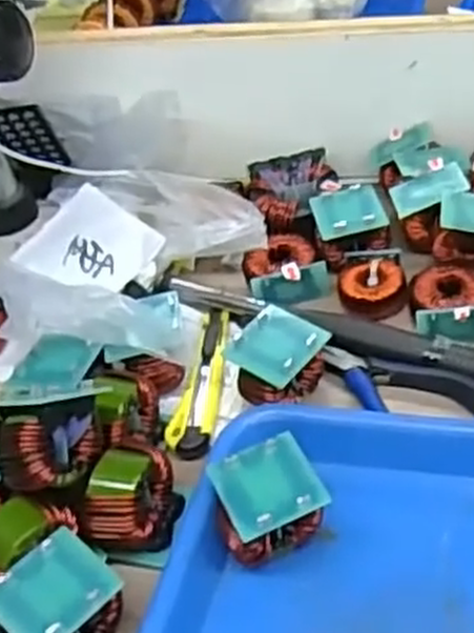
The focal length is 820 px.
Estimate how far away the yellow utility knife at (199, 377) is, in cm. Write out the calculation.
Opposite edges: (229, 313), (177, 456)
True size across the view ≈ 9.0 cm
Apparent size = sqrt((229 - 177)^2 + (456 - 313)^2) = 152 px
Depth = focal length * true size / apparent size = 820 * 9.0 / 152 = 48.6 cm
